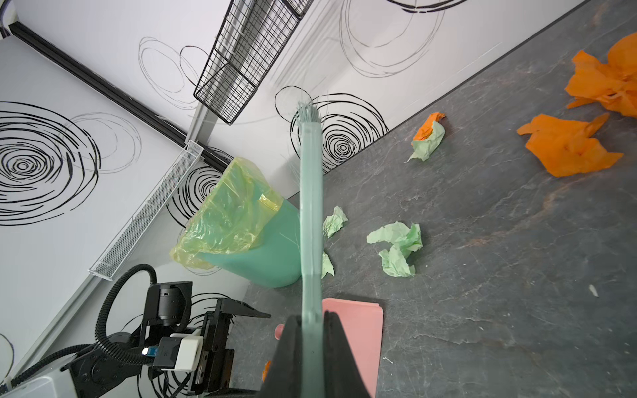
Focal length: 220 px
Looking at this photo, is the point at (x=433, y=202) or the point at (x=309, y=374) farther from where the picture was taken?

The point at (x=433, y=202)

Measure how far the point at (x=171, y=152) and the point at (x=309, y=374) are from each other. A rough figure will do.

93 centimeters

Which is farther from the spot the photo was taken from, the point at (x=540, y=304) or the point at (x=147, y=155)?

The point at (x=147, y=155)

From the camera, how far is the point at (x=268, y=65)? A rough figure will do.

55 centimeters

